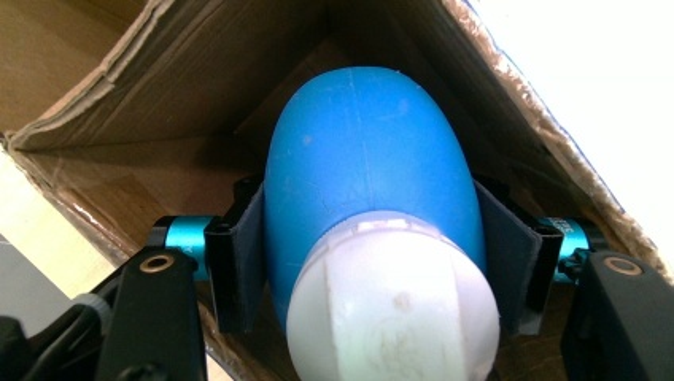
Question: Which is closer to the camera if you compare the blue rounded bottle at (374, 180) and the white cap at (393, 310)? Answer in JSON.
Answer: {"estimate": "white cap"}

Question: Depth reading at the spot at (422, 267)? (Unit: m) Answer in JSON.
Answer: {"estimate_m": 0.058}

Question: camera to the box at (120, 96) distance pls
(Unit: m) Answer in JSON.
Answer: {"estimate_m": 0.086}

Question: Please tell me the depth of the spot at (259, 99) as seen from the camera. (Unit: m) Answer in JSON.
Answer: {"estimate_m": 0.221}

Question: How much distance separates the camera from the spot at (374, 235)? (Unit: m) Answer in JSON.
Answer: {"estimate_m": 0.062}

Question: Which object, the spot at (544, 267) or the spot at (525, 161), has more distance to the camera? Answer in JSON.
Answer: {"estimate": "spot at (525, 161)"}

